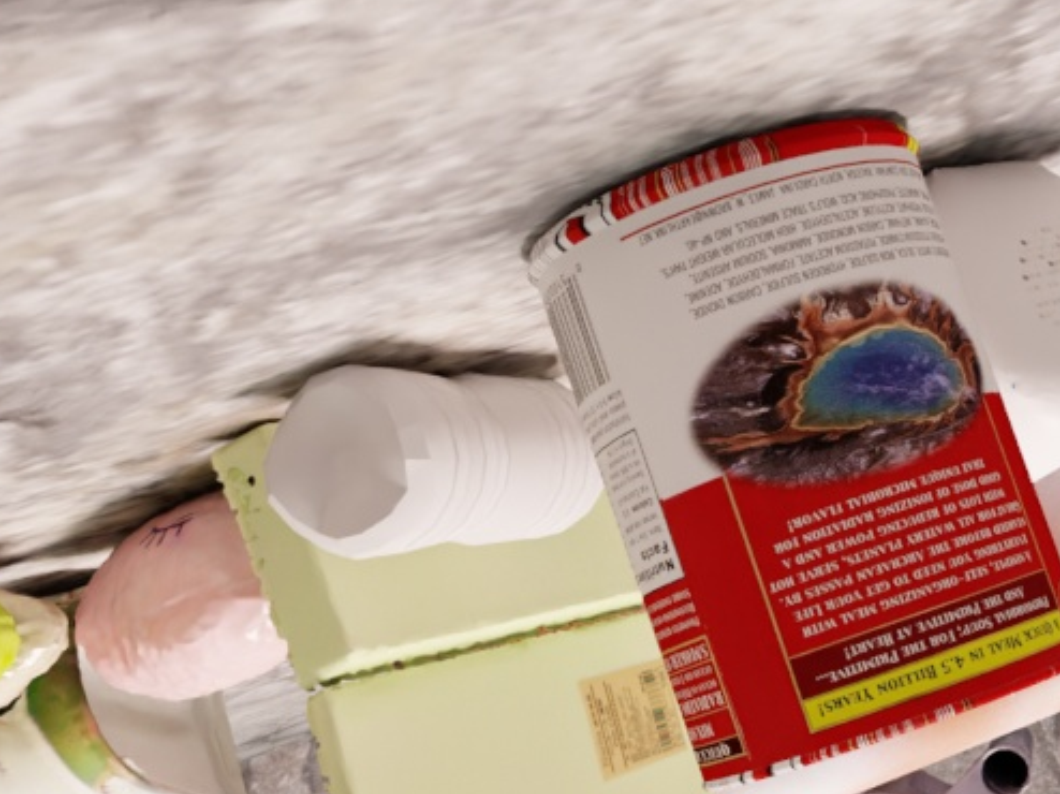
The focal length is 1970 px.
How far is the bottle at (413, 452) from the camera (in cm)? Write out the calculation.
Edge pixels: (263, 478), (589, 439)
Physical size ≈ 8.4 cm
Size in pixels = √((589 − 263)² + (478 − 439)²) = 328 px
Depth = focal length × physical size / size in pixels = 1970 × 8.4 / 328 = 50.5 cm
